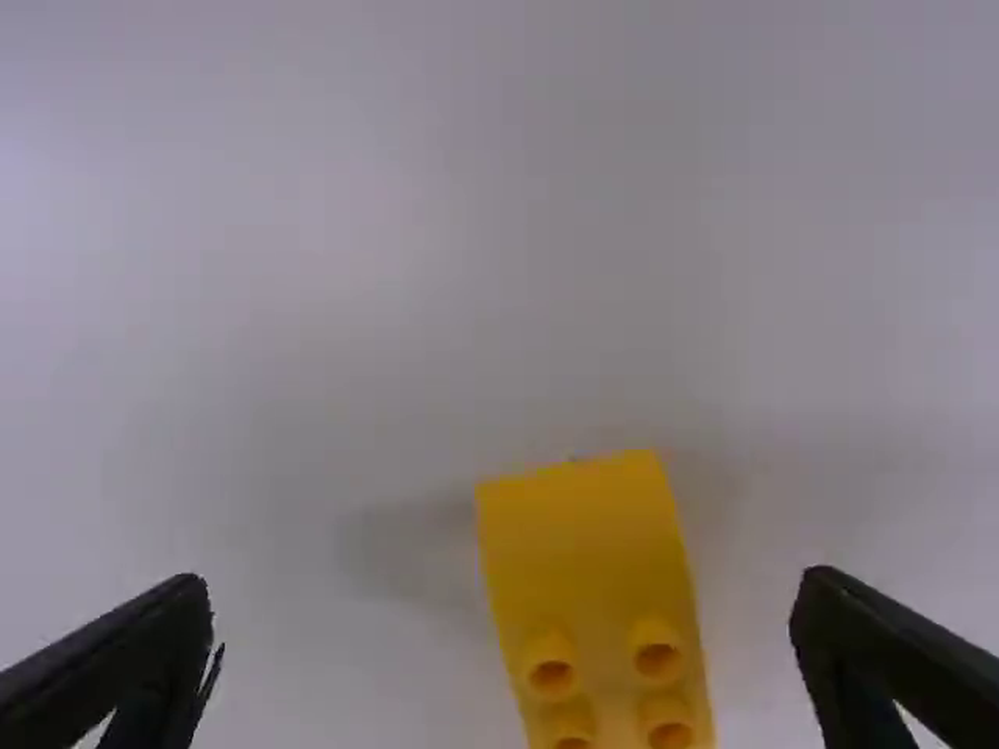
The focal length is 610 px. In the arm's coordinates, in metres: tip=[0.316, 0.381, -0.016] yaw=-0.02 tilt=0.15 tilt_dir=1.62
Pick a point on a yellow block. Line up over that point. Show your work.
Yellow block: at (581, 545)
Where the gripper would land: (505, 605)
Error right in the picture ~ 0.012 m
Error up in the picture ~ 0.012 m
Picture right, in the arm's axes = (cos(yaw), sin(yaw)) = (cos(-0.02), sin(-0.02)) = (1.000, -0.020)
Picture up, in the arm's axes = (-sin(yaw), cos(yaw)) = (0.020, 1.000)
Move = error right * picture right + error up * picture up = 0.012 * (1.000, -0.020) + 0.012 * (0.020, 1.000) = (0.012, 0.012) m
Goal = tip + move = (0.316, 0.381) + (0.012, 0.012) = (0.328, 0.393) m
Length of the move = sqrt(0.012**2 + 0.012**2) = 0.017 m
Already lined up (within 0.02 m)? 0.017 < 0.02, so yes
